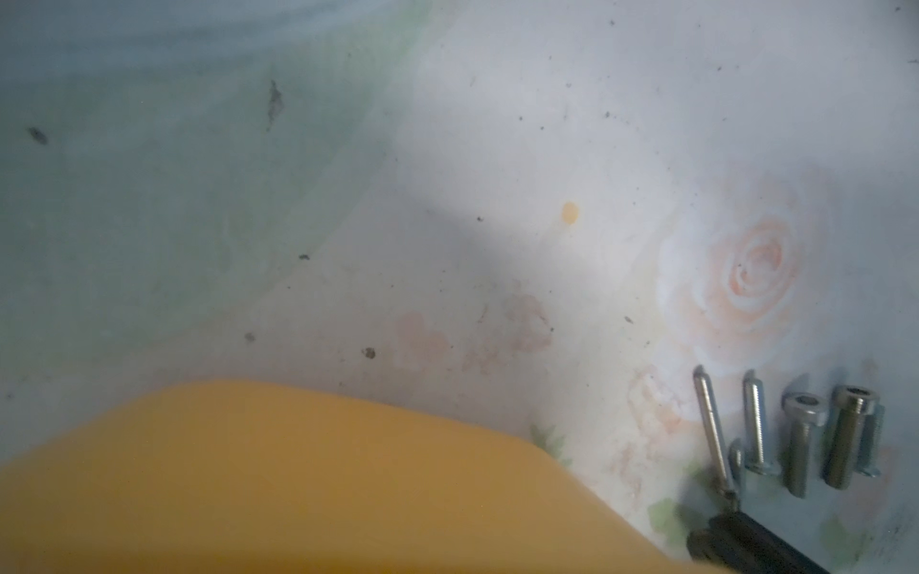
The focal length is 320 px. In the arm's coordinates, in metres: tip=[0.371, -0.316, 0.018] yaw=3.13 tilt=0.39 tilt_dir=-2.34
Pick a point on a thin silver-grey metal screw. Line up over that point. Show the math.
Thin silver-grey metal screw: at (761, 463)
Spot straight below the gripper: (444, 475)
Offset right in the image ≈ 0.138 m
Offset up in the image ≈ -0.019 m, after correcting for the viewing angle (in raw pixels, the point is above the landing spot)
Image right, in the arm's axes = (cos(yaw), sin(yaw)) = (cos(3.13), sin(3.13)) = (-1.000, 0.012)
Image up, in the arm's axes = (-sin(yaw), cos(yaw)) = (-0.012, -1.000)
Move = offset right × image right + offset up × image up = 0.138 × (-1.000, 0.012) + (-0.019) × (-0.012, -1.000) = (-0.138, 0.021) m
Target = tip + move = (0.371, -0.316) + (-0.138, 0.021) = (0.233, -0.295) m
Length of the move = √((-0.138)² + 0.021²) = 0.140 m
Lined up before moving (within 0.02 m)? 0.140 ≥ 0.02, so no
